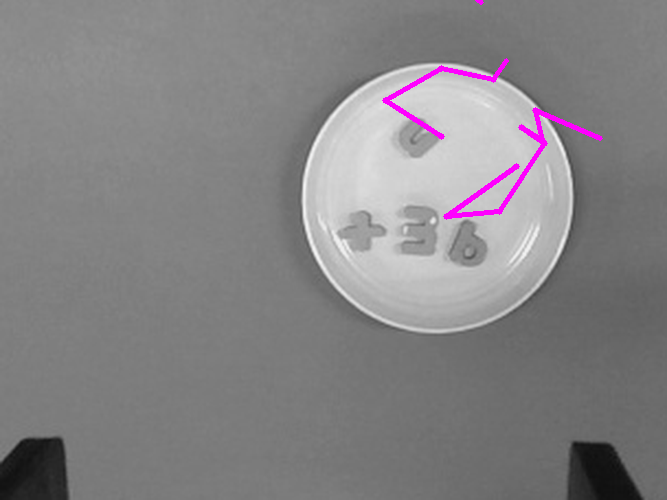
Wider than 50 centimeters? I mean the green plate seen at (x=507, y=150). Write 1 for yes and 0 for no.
0
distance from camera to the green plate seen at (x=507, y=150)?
The depth is 64.7 centimeters.
